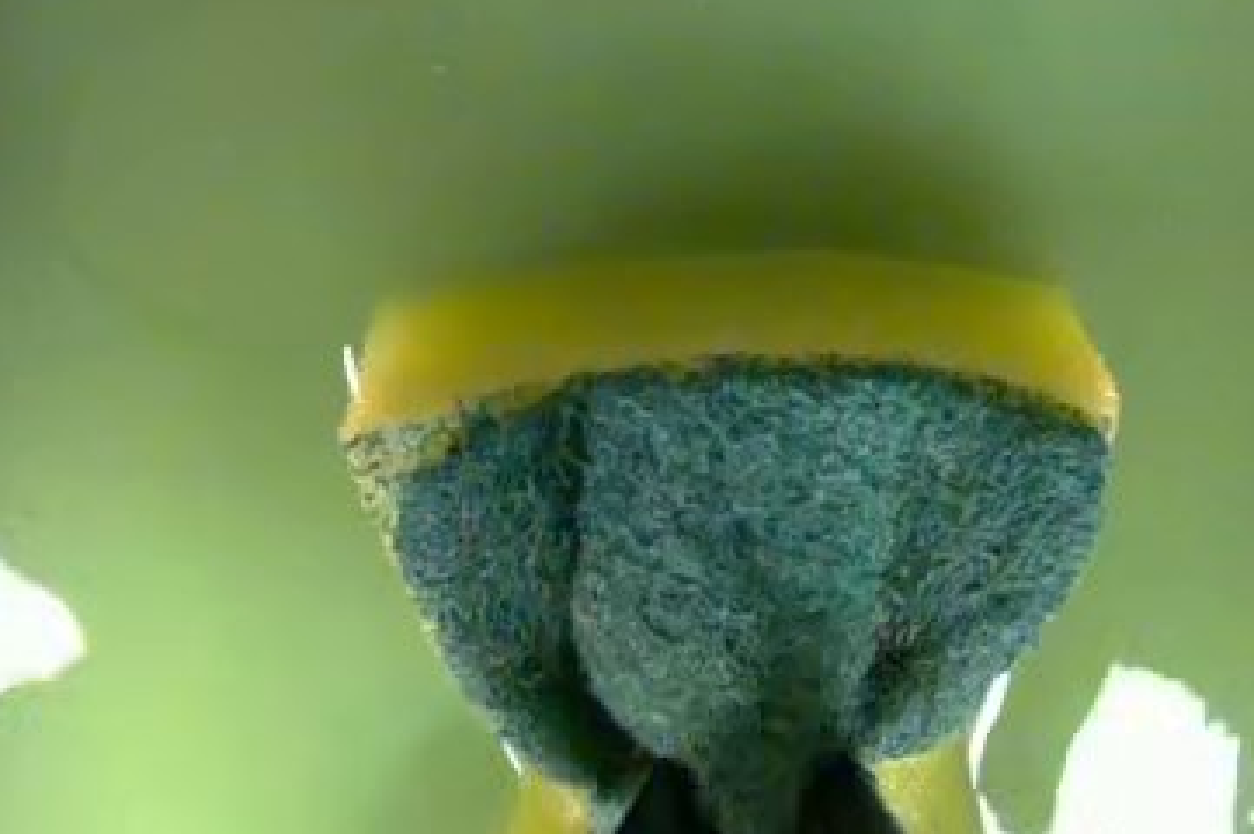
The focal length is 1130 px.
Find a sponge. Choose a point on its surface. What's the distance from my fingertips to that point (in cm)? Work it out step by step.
Where the fingertips would meet: at (759, 814), depth ≈ 9.5 cm
Sponge: at (734, 540), depth ≈ 8.3 cm
Ahead = object depth − fingertip depth = 8.3 − 9.5 = -1.2 cm
Right of the fingertips ≈ -0.2 cm
Down from the fingertips ≈ -2.5 cm
Distance = √(ahead² + right² + down²) = √((-1.2)² + (-0.2)² + (-2.5)²) = 2.8 cm
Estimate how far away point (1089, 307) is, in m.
0.095
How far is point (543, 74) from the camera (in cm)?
8.8
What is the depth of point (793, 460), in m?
0.081
